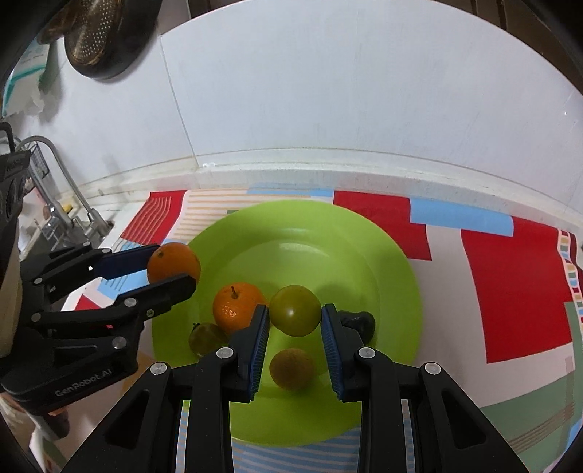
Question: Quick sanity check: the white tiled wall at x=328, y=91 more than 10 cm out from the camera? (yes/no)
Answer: Yes.

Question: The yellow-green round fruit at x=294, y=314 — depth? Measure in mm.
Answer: 109 mm.

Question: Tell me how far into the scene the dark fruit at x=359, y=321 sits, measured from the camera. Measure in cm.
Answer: 13.1 cm.

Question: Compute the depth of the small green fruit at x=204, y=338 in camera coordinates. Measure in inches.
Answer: 5.4 in.

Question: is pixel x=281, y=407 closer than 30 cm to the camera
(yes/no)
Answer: Yes.

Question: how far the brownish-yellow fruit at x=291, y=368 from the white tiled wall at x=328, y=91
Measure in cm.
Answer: 23.3 cm.

